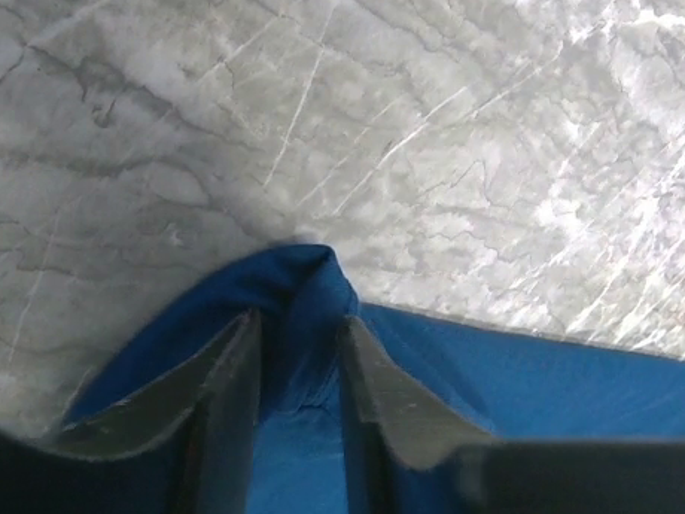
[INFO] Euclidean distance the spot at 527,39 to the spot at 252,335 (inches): 4.4
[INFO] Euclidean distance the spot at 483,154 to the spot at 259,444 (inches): 4.4
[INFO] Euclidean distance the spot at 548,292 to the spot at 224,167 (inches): 5.8
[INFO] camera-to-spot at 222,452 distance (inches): 3.8
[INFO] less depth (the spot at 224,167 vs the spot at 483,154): spot at 224,167
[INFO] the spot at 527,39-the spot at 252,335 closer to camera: spot at 252,335
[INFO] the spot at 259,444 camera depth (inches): 7.0
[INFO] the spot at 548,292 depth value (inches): 9.0
